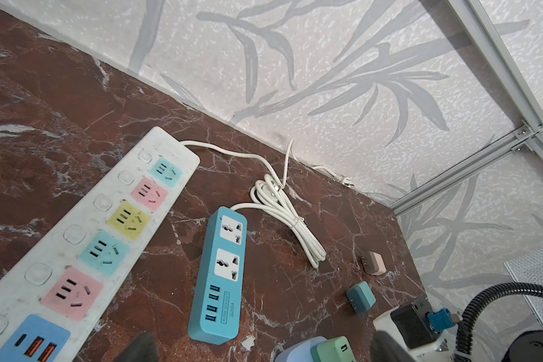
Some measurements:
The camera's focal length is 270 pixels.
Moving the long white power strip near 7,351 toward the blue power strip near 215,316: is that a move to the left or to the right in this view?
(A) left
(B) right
(B) right
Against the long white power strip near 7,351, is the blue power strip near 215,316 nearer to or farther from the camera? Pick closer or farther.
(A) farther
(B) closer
(A) farther
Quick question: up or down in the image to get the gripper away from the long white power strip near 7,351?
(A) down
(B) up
(B) up
